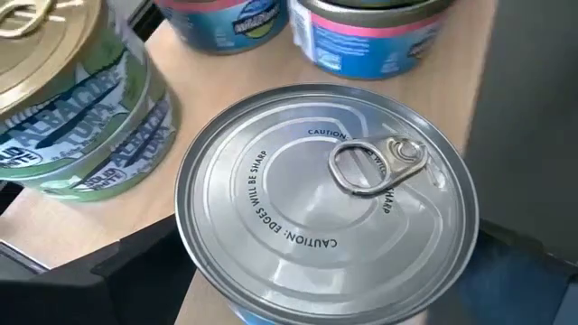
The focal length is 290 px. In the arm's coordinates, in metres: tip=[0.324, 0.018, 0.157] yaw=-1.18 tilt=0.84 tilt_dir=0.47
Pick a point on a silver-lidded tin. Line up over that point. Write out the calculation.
Silver-lidded tin: at (326, 225)
Spot straight below the gripper: (318, 216)
Error right in the image ≈ 0.001 m
Error up in the image ≈ -0.012 m
Image right, in the arm's axes = (cos(yaw), sin(yaw)) = (cos(-1.18), sin(-1.18)) = (0.381, -0.925)
Image up, in the arm's axes = (-sin(yaw), cos(yaw)) = (0.925, 0.381)
Move = error right × image right + error up × image up = 0.001 × (0.381, -0.925) + (-0.012) × (0.925, 0.381) = (-0.011, -0.005) m
New position = tip + move = (0.324, 0.018) + (-0.011, -0.005) = (0.313, 0.013) m
Length of the move = √((-0.011)² + (-0.005)²) = 0.012 m
Lined up before the move (within 0.02 m)? 0.012 < 0.02, so yes
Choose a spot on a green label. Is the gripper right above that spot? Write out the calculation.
Green label: at (62, 107)
Spot straight below the gripper: (318, 216)
Error right in the image ≈ -0.085 m
Error up in the image ≈ 0.027 m
Image right, in the arm's axes = (cos(yaw), sin(yaw)) = (cos(-1.18), sin(-1.18)) = (0.381, -0.925)
Image up, in the arm's axes = (-sin(yaw), cos(yaw)) = (0.925, 0.381)
Move = error right × image right + error up × image up = -0.085 × (0.381, -0.925) + 0.027 × (0.925, 0.381) = (-0.007, 0.089) m
New position = tip + move = (0.324, 0.018) + (-0.007, 0.089) = (0.317, 0.107) m
Length of the move = √((-0.007)² + 0.089²) = 0.089 m
Lined up (within 0.02 m)? 0.089 ≥ 0.02, so no
